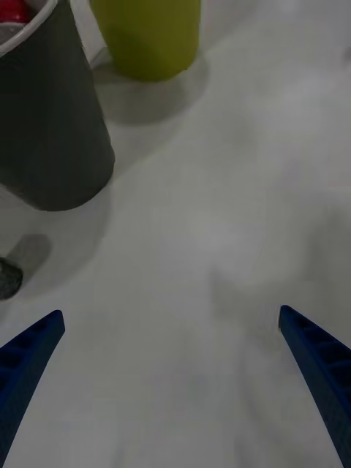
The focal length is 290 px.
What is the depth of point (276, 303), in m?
0.333
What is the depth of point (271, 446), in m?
0.281
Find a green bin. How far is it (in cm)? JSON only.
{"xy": [147, 37], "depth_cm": 41.6}
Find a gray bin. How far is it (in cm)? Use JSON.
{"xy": [43, 131], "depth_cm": 27.2}
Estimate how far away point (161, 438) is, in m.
0.291
